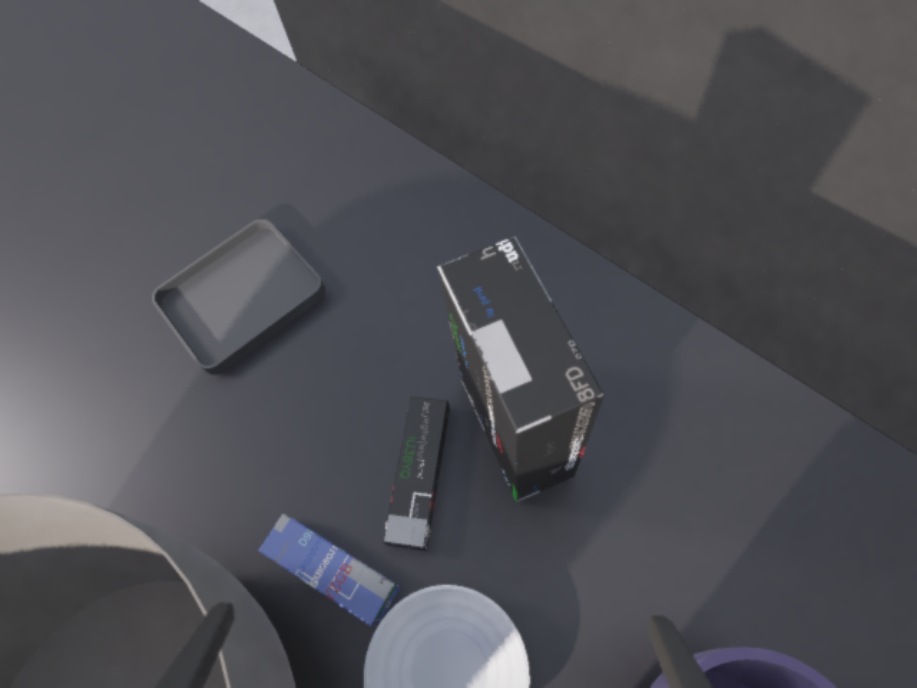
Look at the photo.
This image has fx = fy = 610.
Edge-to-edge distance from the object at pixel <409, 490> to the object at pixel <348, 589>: 0.6 inches
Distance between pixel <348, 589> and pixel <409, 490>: 2.5 inches
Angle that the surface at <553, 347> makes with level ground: 0 degrees
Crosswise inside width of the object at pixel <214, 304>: 3.2 inches
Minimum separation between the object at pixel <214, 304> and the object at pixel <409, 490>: 4.3 inches
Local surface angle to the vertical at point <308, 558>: 90 degrees
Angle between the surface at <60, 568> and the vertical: 16 degrees
